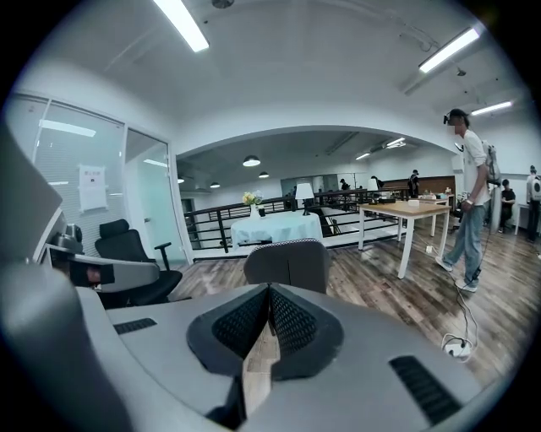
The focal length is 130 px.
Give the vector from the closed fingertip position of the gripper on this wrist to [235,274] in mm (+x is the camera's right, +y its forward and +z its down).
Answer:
(-512, 1629, 744)

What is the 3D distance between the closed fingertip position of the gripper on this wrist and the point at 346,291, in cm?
142.8

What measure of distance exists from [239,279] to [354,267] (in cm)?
153.8

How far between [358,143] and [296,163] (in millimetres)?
2997

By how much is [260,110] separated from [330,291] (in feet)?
9.38

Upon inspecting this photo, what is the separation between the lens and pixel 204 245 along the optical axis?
9.743ft

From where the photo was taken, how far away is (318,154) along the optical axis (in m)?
4.72

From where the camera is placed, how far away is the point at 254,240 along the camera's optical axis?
112.5 centimetres

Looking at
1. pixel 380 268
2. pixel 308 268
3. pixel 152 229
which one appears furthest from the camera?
pixel 152 229

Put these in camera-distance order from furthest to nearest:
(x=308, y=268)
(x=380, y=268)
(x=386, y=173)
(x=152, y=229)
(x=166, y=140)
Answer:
(x=386, y=173)
(x=152, y=229)
(x=166, y=140)
(x=380, y=268)
(x=308, y=268)

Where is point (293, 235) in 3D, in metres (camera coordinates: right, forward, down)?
(0.186, 1.036, 0.131)

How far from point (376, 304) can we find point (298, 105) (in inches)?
117.34

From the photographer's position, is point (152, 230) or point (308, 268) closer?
point (308, 268)

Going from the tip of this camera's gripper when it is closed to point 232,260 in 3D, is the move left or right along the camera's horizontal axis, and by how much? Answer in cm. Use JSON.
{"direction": "left", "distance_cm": 68.2}

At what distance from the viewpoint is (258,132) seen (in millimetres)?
1909

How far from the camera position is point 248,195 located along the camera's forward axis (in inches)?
52.50

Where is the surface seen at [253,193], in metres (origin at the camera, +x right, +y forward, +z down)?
(-0.195, 1.355, -0.286)

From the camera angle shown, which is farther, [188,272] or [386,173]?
[386,173]

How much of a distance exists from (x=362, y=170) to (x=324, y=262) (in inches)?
241.40

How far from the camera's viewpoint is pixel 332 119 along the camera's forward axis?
1.78 metres

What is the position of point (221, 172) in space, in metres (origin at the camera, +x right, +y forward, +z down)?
(-2.070, 4.891, -1.967)

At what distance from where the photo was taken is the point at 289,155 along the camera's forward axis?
15.635 ft

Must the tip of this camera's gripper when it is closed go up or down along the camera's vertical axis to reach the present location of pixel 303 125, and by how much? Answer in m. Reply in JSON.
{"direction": "up", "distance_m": 1.654}

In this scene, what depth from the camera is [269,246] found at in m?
0.47

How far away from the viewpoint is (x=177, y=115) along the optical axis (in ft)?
5.93

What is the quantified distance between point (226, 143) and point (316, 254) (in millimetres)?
2402

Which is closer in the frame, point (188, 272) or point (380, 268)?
point (380, 268)
